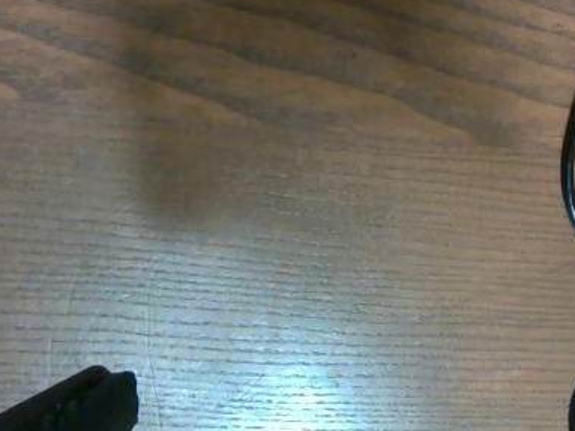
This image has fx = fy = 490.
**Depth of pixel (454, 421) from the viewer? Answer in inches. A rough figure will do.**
The camera is 8in from pixel (454, 421).

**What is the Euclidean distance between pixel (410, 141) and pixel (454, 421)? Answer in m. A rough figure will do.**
About 0.12m, straight-line.

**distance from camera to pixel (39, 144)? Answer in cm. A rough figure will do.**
Depth: 18cm.

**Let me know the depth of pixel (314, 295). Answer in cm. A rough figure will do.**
It's about 19cm away.

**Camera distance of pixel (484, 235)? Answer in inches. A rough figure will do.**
Approximately 7in.

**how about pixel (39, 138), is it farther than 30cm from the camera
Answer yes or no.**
No

